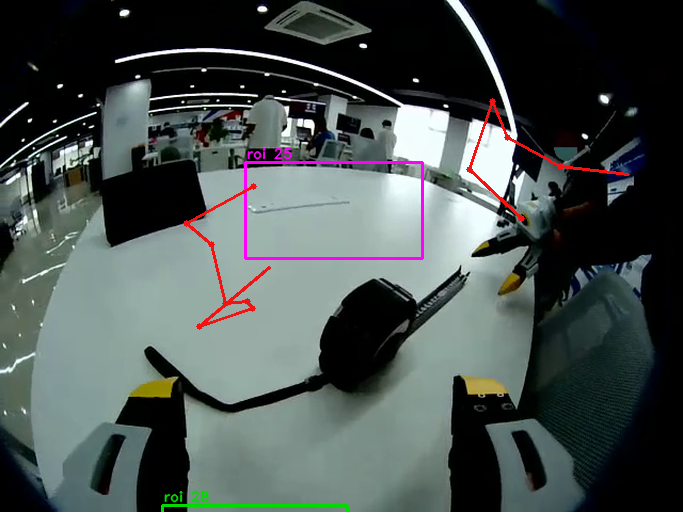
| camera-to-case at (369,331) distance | 6 inches |
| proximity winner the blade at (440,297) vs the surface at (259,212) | The blade at (440,297) |
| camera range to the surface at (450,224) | 27 inches |
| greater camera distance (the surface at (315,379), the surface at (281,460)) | The surface at (315,379) |
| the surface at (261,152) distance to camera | 101 inches |
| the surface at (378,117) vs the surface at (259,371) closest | The surface at (259,371) |
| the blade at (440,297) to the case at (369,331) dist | 8 inches |
